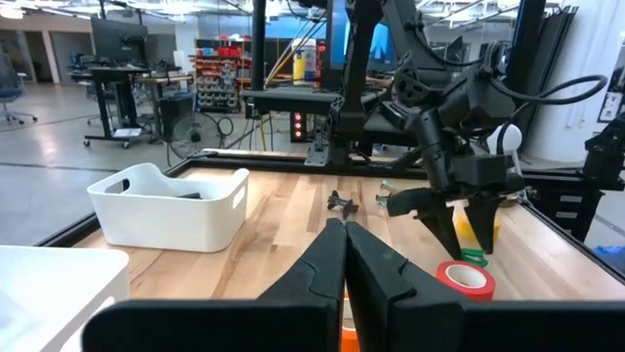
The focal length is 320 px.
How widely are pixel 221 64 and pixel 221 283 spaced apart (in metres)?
4.213

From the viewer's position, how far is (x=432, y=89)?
1.343ft

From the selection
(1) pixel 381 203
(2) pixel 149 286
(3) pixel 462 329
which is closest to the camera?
(3) pixel 462 329

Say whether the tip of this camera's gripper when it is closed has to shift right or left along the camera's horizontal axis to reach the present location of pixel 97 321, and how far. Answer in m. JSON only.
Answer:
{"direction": "left", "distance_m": 0.034}

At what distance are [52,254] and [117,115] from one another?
4.105 m

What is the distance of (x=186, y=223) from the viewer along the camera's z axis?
431 millimetres

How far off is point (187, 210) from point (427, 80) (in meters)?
0.363

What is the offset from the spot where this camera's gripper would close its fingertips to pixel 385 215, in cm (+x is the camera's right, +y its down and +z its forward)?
(12.2, 4.9, 48.5)

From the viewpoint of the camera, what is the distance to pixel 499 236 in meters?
0.544

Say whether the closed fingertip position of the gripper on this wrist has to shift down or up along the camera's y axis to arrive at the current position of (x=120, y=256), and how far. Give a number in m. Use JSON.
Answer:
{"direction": "down", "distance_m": 0.051}

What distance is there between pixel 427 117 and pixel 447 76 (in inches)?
2.26

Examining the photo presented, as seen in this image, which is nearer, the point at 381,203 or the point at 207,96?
the point at 381,203

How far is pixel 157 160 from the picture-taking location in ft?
10.416

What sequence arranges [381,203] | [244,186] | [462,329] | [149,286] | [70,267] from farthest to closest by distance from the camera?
1. [381,203]
2. [244,186]
3. [149,286]
4. [70,267]
5. [462,329]

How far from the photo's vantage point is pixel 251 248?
0.469 m

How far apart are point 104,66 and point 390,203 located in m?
4.140

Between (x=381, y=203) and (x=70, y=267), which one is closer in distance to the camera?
(x=70, y=267)

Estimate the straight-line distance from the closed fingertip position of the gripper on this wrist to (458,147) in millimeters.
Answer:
354

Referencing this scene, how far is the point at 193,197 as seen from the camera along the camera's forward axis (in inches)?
21.43

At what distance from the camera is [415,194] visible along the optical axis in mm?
424

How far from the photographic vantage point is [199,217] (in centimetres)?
42.5

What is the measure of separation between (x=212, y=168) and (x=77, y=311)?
2.050 ft

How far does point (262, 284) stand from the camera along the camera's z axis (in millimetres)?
394

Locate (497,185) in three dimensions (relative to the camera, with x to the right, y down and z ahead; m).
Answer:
(0.229, 0.008, 0.395)

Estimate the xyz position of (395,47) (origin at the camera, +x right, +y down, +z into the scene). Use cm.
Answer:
(11.6, -19.1, 45.8)

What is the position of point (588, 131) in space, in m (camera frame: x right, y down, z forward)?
(2.995, -0.522, 3.425)

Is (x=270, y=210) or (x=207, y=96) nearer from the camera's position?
(x=270, y=210)
